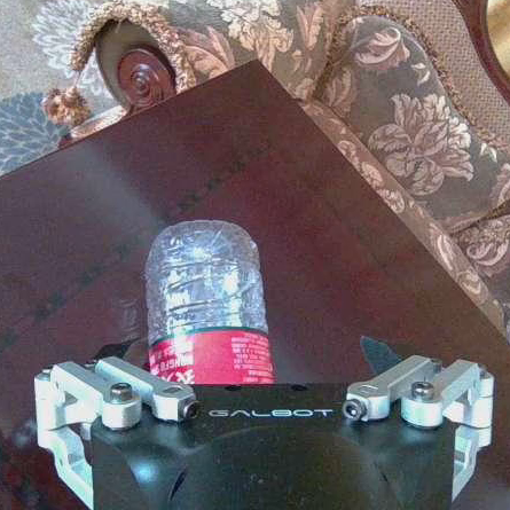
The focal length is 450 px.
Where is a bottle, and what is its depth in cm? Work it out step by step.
Location: (206, 326)
Edge pixels: (147, 306), (263, 300)
Size in pixels = sqrt((263 - 147)**2 + (306 - 300)**2) = 116 px
True size ~ 5.8 cm
Depth = focal length * true size / size in pixels = 450 * 5.8 / 116 = 22.5 cm
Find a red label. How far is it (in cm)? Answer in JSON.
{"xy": [212, 355], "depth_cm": 20.4}
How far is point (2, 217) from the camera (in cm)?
24.4
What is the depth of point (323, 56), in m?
1.192
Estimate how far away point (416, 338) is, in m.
0.379
